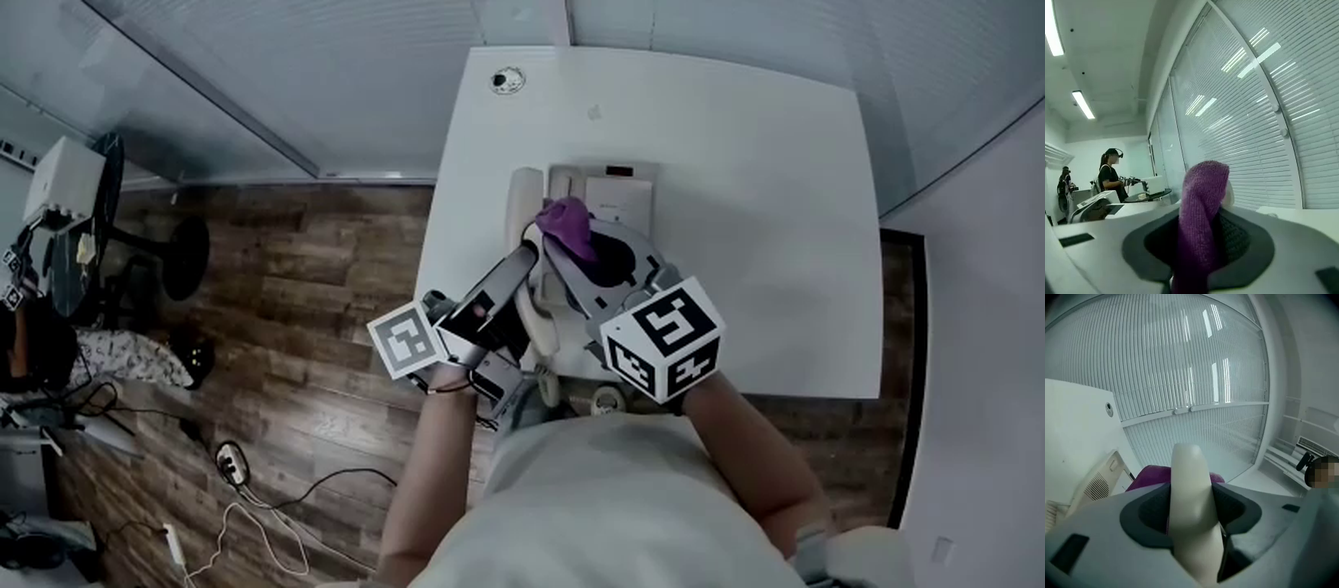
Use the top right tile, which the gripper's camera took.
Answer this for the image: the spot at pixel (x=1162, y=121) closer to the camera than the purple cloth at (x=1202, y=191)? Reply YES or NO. NO
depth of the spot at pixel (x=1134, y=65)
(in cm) 218.3 cm, roughly.
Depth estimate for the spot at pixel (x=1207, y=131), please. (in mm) Roughly 879 mm.
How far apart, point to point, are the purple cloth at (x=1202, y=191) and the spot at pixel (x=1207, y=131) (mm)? Around 820 mm, point to point.
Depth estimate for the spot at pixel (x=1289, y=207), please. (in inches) That's 14.7 in.
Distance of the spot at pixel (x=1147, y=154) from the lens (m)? It's roughly 4.241 m from the lens.
